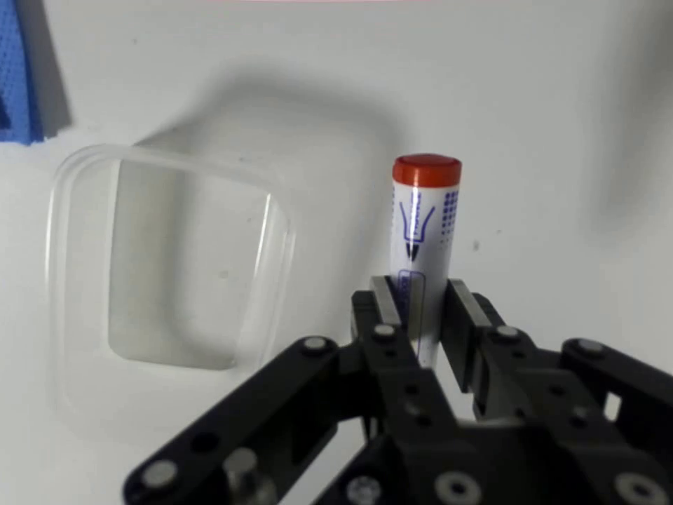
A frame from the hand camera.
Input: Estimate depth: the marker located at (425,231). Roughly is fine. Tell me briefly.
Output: The marker located at (425,231) lies at roughly 16 cm from the camera.
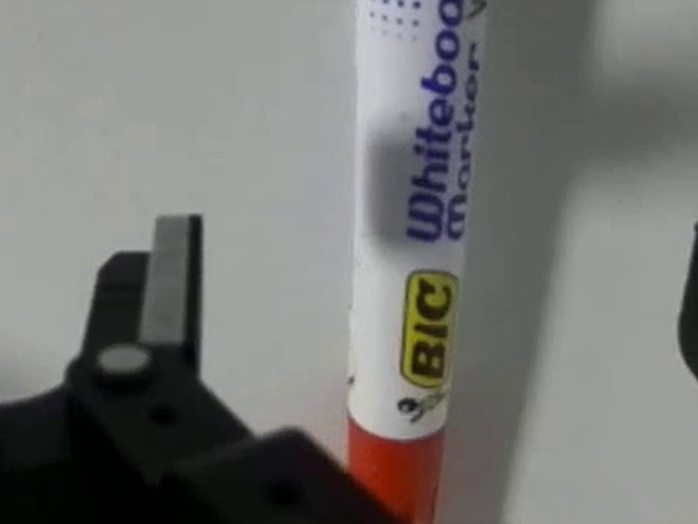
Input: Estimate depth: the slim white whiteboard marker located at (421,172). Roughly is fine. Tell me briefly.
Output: The slim white whiteboard marker located at (421,172) lies at roughly 19 cm from the camera.
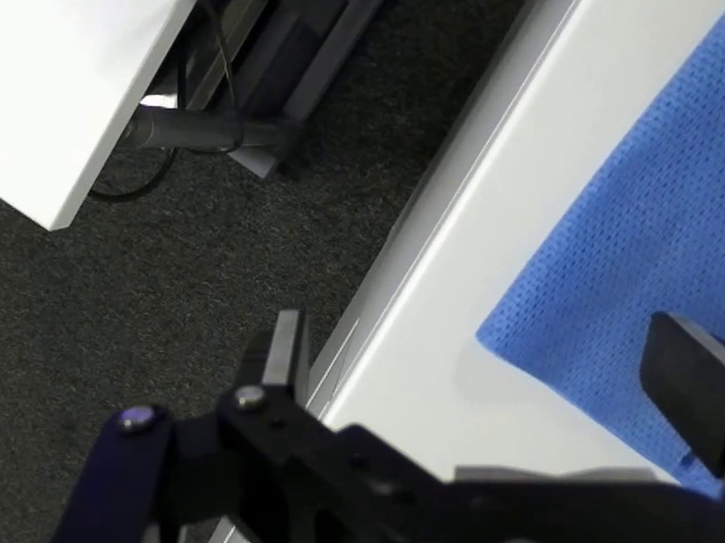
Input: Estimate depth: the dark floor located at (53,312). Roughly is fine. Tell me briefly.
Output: The dark floor located at (53,312) lies at roughly 128 cm from the camera.
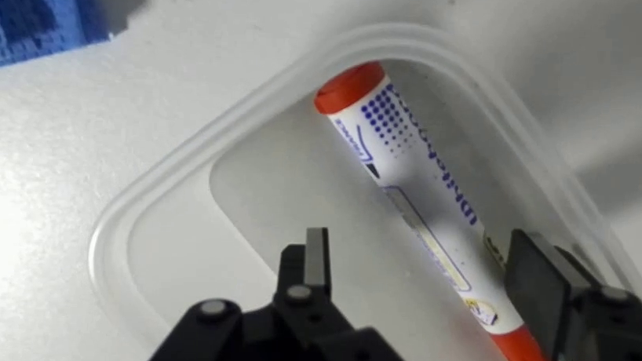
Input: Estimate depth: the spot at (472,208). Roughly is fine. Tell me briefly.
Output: The spot at (472,208) lies at roughly 19 cm from the camera.
